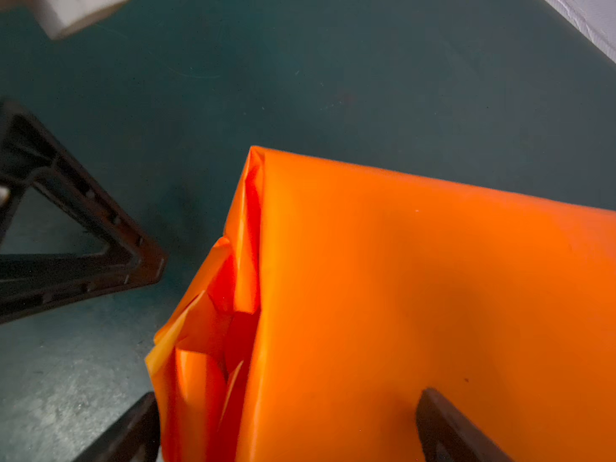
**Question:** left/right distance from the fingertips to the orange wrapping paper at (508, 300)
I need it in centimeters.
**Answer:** Right 10 centimeters

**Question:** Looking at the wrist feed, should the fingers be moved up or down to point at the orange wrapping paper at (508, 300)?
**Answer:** Up

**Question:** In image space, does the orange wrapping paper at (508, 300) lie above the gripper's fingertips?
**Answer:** Yes

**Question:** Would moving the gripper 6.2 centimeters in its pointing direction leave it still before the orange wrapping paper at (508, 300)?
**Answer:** No

